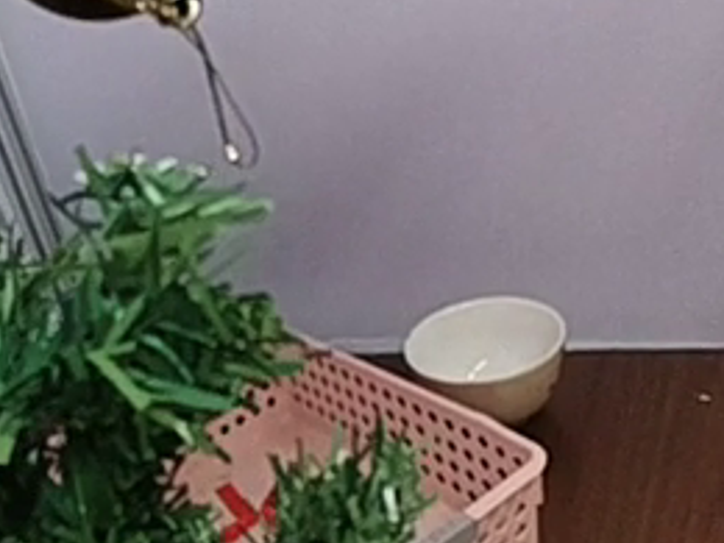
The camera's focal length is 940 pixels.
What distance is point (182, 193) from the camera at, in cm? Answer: 15.4 cm
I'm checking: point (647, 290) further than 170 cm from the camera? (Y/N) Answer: N
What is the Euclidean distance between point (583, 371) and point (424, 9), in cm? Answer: 30.7 cm
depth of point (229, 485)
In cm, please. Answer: 66.2 cm
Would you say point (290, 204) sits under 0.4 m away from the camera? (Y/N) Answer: N
